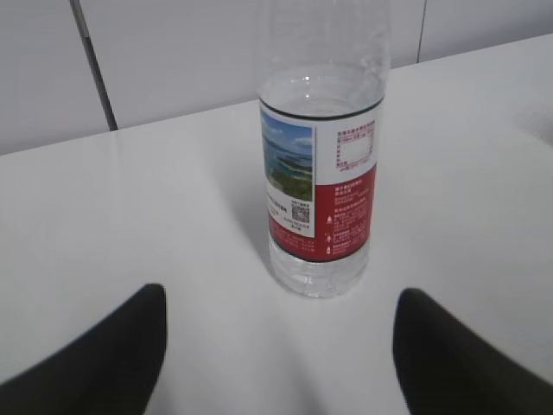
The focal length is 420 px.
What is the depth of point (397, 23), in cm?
52.6
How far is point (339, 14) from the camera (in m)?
0.491
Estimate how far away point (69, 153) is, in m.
0.413
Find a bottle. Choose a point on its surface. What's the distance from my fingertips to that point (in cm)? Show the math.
Where the fingertips would meet: pixel (284, 305), depth ≈ 12.0 cm
Bottle: pixel (320, 156), depth ≈ 19.4 cm
Ahead = object depth − fingertip depth = 19.4 − 12.0 = 7.4 cm
Right of the fingertips ≈ 1.8 cm
Down from the fingertips ≈ -4.9 cm
Total distance = √(ahead² + right² + down²) = √(7.4² + 1.8² + (-4.9)²) = 9.1 cm
